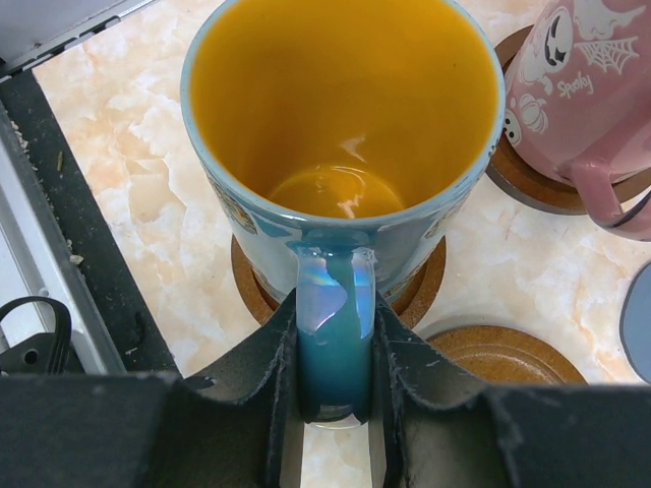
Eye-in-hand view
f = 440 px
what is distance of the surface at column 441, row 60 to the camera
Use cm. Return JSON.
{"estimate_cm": 13.0}
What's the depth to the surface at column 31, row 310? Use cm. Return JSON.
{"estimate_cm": 23.6}
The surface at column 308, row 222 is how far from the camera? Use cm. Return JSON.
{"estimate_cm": 9.7}
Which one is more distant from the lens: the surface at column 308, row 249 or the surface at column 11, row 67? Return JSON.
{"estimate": "surface at column 11, row 67"}
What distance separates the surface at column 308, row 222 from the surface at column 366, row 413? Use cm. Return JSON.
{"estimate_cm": 5.2}
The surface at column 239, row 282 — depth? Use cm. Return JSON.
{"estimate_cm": 22.7}
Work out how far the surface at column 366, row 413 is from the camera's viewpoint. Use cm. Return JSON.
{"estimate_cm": 11.2}
